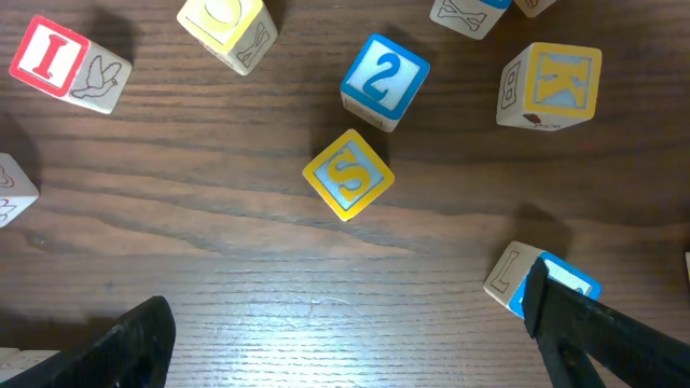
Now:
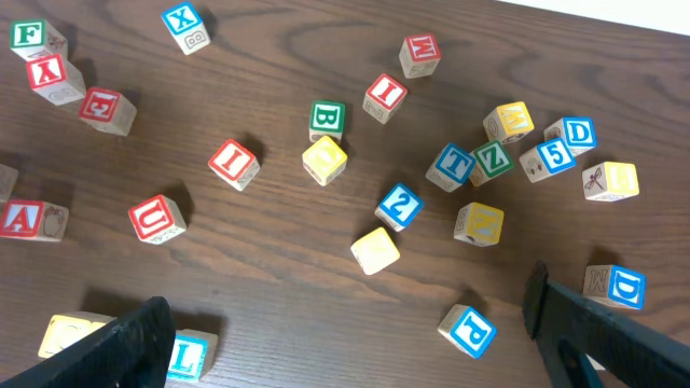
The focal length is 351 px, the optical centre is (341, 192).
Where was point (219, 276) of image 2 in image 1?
[108, 260]
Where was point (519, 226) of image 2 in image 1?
[622, 79]
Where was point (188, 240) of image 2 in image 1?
[46, 213]
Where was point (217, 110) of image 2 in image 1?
out of view
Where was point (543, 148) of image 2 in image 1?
out of view
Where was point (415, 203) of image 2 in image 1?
[412, 68]
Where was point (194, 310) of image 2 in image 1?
[83, 318]
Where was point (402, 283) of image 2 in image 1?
[411, 222]
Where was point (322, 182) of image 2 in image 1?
[237, 67]
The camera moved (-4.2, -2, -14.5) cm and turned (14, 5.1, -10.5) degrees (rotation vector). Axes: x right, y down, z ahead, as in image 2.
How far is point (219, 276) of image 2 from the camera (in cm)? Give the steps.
Same point in image 1: (108, 260)
Lens distortion: small
Corrected for the turn = (108, 260) rotated by (-14, -5.1, 10.5) degrees = (23, 308)
Shift in x = 23 - 219 = -196 px
Pixels from centre = 23 - 341 = -318 px
Depth = (focal length × move right - pixels from centre × move ahead) / shift = (351 × (-4.2) - (-318) × (-14.5)) / (-196) = (-1474.2 - 4611) / (-196) = -6085.2 / (-196) = 31.0 cm
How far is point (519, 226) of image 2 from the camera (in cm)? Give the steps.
Same point in image 1: (622, 79)
Lens distortion: small
Corrected for the turn = (622, 79) rotated by (-14, -5.1, 10.5) degrees = (574, 217)
Shift in x = 574 - 519 = 55 px
Pixels from centre = 574 - 341 = 233 px
Depth = (focal length × move right - pixels from centre × move ahead) / shift = (351 × (-4.2) - 233 × (-14.5)) / 55 = (-1474.2 - (-3378.5)) / 55 = 1904.3 / 55 = 34.6 cm
